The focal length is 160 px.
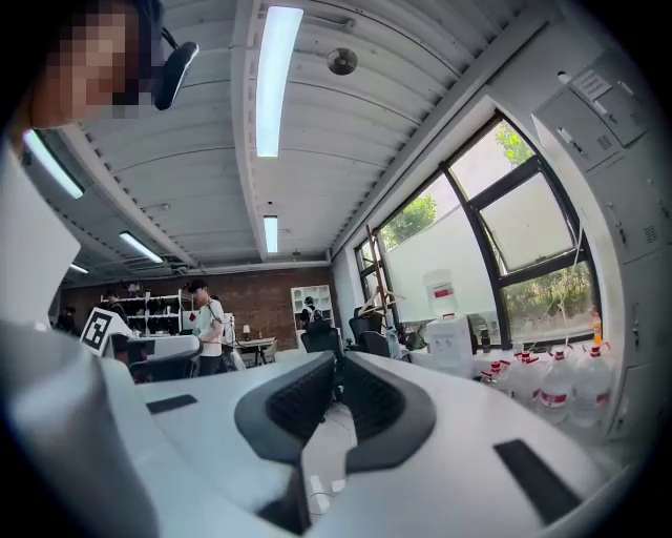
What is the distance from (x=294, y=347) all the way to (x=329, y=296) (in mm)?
1622

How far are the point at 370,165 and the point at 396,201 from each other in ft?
2.31

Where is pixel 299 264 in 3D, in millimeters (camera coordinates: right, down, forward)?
(-1031, -228, 4128)

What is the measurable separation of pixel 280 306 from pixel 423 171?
4.12m

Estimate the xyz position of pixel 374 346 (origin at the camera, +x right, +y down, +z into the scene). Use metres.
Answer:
(0.469, 0.966, 1.958)

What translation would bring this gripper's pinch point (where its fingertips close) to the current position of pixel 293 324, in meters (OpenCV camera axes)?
(-1.181, 1.295, 3.877)

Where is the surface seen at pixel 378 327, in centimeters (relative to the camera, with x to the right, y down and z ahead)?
(60.9, 83.3, 232.3)

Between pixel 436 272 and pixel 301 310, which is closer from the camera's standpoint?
pixel 436 272

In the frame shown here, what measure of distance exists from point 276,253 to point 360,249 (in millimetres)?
2241

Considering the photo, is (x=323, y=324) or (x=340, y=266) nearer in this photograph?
(x=323, y=324)

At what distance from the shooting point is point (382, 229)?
3.00 metres

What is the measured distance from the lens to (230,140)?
117.8cm

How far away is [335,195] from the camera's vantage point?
8.005ft

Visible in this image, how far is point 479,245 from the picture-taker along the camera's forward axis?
1.31m

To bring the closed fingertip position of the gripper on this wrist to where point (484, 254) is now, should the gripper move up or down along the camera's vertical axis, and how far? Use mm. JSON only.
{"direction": "up", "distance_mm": 237}

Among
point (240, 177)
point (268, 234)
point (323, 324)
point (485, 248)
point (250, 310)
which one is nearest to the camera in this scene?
point (485, 248)

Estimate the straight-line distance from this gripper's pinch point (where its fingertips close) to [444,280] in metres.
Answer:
1.54

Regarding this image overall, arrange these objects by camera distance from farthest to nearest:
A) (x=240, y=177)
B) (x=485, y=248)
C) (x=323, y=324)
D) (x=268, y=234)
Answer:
(x=268, y=234), (x=323, y=324), (x=240, y=177), (x=485, y=248)

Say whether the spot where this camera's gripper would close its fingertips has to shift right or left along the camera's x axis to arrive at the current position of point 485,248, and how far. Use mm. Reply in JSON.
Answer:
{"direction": "right", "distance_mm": 1488}

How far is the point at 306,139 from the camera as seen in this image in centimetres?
141.7

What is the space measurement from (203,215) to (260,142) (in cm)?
191.8

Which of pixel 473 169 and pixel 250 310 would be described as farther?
pixel 250 310

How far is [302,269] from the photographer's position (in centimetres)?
446.2

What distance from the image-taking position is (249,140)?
124.3 cm

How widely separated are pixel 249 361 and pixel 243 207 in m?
3.26

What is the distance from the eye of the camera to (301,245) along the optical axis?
396.5cm

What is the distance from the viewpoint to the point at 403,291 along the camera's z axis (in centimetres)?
261.5
